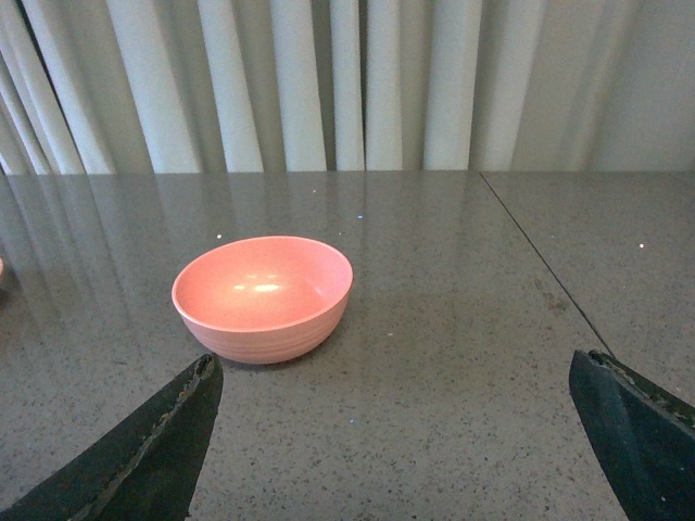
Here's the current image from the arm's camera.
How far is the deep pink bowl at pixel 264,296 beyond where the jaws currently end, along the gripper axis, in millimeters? 248 millimeters.
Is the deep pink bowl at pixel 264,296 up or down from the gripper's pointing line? Down.
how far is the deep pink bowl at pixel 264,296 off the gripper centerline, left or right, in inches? 3.3 inches to the left.
